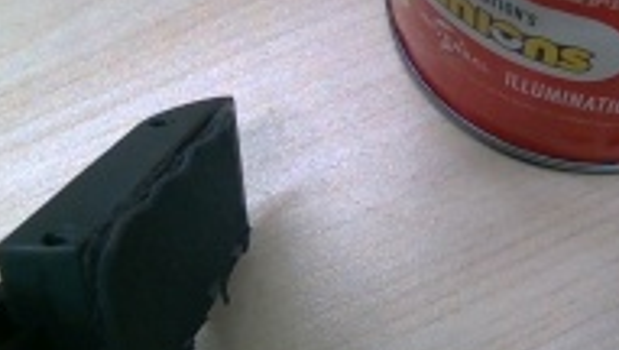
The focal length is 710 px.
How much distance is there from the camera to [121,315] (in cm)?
6.8

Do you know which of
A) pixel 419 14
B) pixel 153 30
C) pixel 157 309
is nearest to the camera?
pixel 157 309

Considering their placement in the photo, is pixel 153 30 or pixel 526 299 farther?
pixel 153 30

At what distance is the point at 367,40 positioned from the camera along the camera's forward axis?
122 mm

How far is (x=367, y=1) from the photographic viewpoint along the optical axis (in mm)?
125

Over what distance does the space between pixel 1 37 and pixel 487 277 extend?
9.4 centimetres

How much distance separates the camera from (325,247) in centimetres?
11.0

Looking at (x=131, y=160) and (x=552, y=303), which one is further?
(x=552, y=303)

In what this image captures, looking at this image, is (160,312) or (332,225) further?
(332,225)

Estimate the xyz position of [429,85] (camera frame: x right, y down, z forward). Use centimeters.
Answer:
(1.9, -1.4, 11.2)

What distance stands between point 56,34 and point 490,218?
0.083 metres

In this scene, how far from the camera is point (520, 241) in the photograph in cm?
10.4

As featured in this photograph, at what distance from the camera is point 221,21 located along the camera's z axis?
0.129 meters

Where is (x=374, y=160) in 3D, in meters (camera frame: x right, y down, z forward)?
(0.011, -0.002, 0.114)

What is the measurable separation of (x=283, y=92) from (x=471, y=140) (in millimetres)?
33

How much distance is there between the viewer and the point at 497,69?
0.088m

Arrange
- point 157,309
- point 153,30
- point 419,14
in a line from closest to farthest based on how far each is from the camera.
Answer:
1. point 157,309
2. point 419,14
3. point 153,30

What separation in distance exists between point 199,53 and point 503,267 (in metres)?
0.064

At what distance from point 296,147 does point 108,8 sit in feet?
0.149

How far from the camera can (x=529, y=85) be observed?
87 mm

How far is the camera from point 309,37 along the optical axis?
0.408 feet

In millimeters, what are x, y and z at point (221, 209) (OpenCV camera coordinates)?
(-10, 4, 86)
